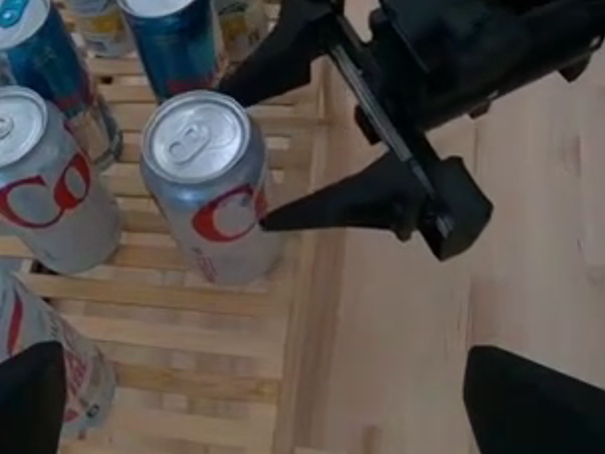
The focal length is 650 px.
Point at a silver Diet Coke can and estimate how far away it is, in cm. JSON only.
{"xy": [213, 186], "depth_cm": 30.5}
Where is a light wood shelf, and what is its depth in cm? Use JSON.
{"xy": [180, 427], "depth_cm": 37.9}
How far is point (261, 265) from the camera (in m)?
0.39
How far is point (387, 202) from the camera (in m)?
0.32
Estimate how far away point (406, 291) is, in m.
0.56
